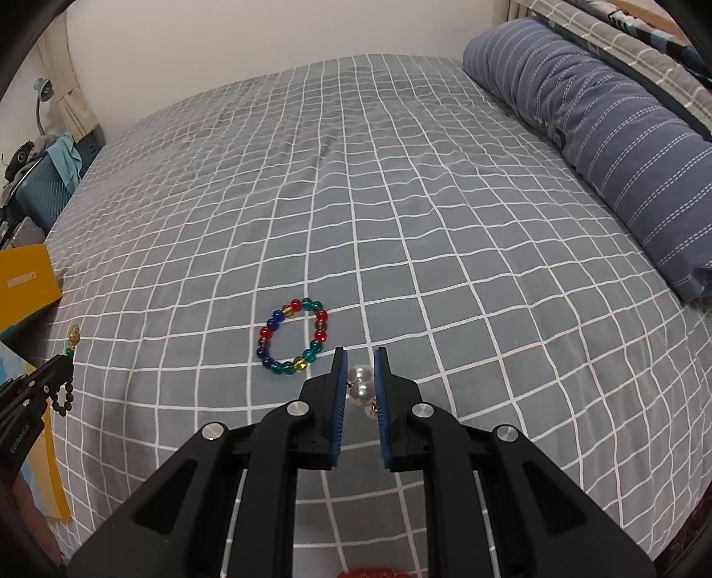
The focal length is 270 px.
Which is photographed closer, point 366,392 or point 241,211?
point 366,392

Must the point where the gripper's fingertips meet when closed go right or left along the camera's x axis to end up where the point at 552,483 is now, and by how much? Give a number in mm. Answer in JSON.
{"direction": "right", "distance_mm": 43}

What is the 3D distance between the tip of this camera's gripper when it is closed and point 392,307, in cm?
10.4

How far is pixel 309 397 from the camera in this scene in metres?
0.082

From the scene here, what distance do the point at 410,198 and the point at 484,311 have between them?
17.4 centimetres

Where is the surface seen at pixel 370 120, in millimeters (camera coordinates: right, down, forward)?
(16, -348, 487)

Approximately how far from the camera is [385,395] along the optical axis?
8.4 cm

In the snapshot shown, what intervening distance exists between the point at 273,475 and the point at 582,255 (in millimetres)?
345

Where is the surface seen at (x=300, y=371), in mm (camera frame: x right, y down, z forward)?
(-48, 62, 200)

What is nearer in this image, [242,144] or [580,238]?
[580,238]

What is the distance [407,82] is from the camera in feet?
1.936

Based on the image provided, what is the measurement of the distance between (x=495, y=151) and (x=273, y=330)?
1.494ft

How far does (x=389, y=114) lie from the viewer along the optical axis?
1.636 feet

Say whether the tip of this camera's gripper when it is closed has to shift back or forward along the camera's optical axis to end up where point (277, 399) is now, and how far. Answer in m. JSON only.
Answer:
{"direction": "forward", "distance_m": 0.057}

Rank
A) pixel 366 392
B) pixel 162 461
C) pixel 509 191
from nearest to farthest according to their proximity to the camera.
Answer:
pixel 366 392 < pixel 162 461 < pixel 509 191

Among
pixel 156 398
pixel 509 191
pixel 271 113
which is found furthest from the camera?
pixel 271 113

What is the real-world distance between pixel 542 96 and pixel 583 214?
30.1 centimetres

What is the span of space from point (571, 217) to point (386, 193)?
260 mm

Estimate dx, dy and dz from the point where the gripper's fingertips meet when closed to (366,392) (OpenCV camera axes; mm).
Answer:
(0, 11, -10)

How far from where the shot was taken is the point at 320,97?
1.888ft

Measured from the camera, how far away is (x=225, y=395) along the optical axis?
187 millimetres

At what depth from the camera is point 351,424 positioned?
0.174 m

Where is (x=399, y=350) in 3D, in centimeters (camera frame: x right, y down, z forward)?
(2.8, 4.6, 20.5)

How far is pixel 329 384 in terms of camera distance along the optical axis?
0.285ft

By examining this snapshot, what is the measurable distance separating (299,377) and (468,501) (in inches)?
6.82

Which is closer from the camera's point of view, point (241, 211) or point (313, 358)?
point (313, 358)

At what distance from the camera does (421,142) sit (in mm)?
419
